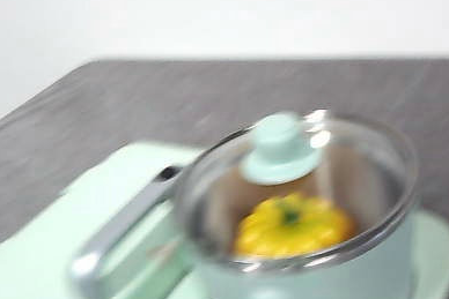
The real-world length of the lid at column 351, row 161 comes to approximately 15.2 cm.
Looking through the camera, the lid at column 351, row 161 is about 36.6 cm away.
